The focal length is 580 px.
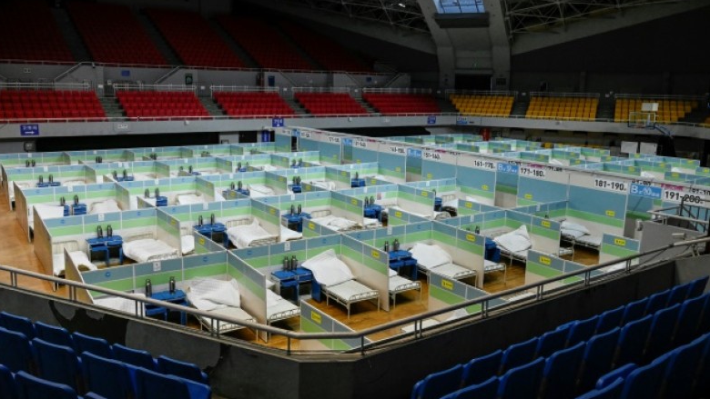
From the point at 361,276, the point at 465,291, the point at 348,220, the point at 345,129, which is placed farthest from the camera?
the point at 345,129

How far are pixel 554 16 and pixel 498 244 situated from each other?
2083 cm

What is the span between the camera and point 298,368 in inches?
203

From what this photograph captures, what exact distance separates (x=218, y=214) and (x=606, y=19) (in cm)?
2389

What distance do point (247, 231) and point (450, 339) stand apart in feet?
27.6

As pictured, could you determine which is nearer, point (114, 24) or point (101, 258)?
point (101, 258)

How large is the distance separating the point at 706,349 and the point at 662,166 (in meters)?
15.2

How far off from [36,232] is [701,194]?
1359 centimetres

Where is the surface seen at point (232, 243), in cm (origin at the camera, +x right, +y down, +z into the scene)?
(-288, 103, 1361)

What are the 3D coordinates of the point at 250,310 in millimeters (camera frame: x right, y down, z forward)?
(-1732, 1842, 9645)

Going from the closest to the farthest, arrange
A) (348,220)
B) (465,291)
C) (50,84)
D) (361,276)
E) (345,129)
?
(465,291) → (361,276) → (348,220) → (50,84) → (345,129)

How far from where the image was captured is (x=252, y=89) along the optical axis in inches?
1277

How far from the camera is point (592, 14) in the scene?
29.4 m

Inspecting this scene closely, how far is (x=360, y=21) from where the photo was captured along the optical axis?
37524 mm

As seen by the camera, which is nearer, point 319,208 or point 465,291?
point 465,291

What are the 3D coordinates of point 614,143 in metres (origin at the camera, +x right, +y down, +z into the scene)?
(13.27, -2.89, 30.33)

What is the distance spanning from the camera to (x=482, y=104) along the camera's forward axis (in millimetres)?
33794

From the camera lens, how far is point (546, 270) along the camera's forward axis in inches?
431

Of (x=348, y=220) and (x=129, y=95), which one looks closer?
(x=348, y=220)

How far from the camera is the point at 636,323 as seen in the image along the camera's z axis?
583 cm

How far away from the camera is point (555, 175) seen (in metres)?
14.8

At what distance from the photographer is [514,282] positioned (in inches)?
494

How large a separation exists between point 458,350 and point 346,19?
115ft
